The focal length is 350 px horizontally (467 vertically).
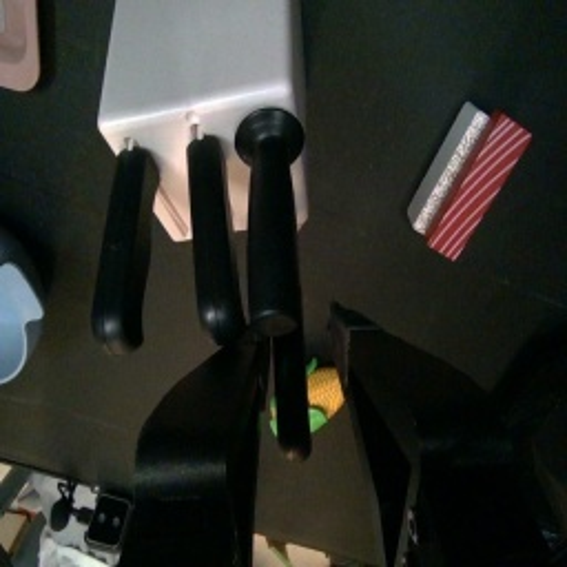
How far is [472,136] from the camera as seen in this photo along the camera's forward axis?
22.3cm

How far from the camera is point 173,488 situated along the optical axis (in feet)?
0.234

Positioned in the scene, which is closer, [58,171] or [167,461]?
[167,461]

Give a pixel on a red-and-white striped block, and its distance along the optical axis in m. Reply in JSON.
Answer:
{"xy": [470, 178], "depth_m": 0.222}

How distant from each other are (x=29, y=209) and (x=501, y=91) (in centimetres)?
36.2

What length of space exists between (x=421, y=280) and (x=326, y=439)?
0.178 metres

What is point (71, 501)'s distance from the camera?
1.464ft

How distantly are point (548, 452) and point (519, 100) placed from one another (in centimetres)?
25.4

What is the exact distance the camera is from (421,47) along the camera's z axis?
8.70 inches

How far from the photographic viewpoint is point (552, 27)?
21.2 centimetres

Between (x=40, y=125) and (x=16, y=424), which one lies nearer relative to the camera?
(x=40, y=125)

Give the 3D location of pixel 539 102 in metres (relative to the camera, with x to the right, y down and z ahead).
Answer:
(0.169, -0.090, 0.230)

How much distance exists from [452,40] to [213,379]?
22.3 cm

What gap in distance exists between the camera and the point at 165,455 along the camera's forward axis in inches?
2.81

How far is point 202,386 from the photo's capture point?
87 millimetres

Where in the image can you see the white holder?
(198, 80)

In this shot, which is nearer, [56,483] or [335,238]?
[335,238]

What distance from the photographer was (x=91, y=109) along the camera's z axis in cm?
24.6

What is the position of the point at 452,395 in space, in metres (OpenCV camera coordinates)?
(0.039, 0.020, 0.081)
